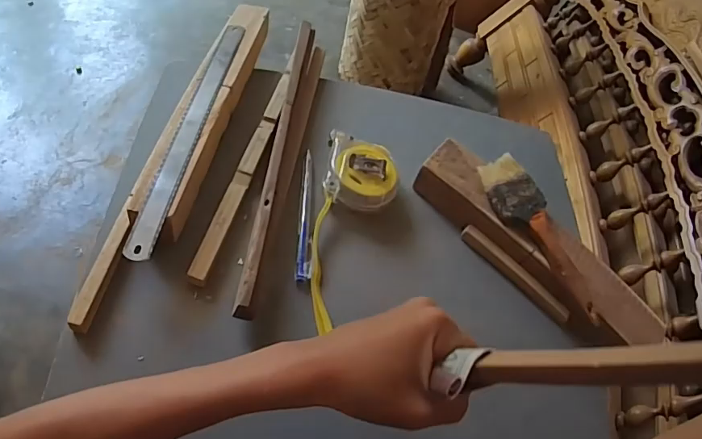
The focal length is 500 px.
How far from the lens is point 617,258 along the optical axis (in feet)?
2.584

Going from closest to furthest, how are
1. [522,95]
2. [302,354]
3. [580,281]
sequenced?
[302,354] < [580,281] < [522,95]

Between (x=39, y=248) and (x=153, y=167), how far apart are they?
660 mm

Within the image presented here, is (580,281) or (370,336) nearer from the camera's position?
(370,336)

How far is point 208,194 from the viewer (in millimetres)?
401

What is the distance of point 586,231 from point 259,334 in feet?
2.040

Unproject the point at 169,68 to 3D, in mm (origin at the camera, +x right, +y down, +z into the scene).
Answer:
(-187, -165, 490)

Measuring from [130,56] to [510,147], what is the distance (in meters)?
1.123

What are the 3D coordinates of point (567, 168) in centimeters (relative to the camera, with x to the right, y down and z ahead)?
(41.8, -9.7, 87.8)

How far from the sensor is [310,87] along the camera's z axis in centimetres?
49.9

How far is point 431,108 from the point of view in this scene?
1.800ft

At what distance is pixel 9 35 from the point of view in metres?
1.217

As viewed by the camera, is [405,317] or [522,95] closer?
[405,317]

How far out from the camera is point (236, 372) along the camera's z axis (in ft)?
0.793

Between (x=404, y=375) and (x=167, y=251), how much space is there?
215 mm

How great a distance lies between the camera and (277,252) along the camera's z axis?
390 millimetres

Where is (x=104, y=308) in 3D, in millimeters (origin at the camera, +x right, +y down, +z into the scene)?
(-179, 66, 329)

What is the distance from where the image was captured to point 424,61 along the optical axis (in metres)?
1.257

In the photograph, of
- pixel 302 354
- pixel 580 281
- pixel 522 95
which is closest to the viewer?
pixel 302 354

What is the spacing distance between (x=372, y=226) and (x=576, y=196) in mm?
558

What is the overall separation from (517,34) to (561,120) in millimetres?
402

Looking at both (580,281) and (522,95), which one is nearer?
(580,281)

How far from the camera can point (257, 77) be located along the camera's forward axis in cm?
51.8
